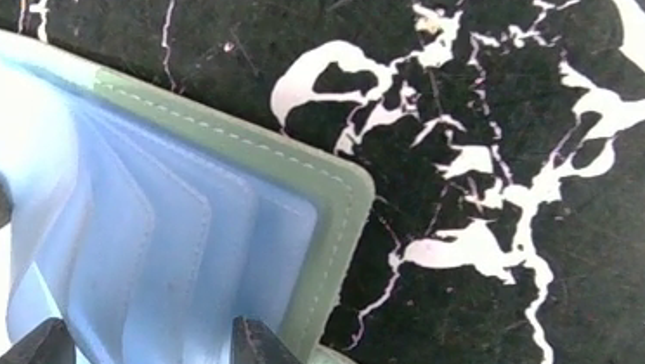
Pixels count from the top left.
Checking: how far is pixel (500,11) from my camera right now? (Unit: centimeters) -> It's 12.2 cm away.
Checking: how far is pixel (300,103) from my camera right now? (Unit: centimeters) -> It's 13.7 cm away.
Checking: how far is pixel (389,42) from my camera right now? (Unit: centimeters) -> It's 12.9 cm away.
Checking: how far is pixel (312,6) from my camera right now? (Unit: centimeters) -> It's 13.0 cm away.
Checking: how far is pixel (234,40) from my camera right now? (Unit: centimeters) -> It's 13.6 cm away.
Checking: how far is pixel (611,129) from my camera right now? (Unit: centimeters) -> It's 12.4 cm away.
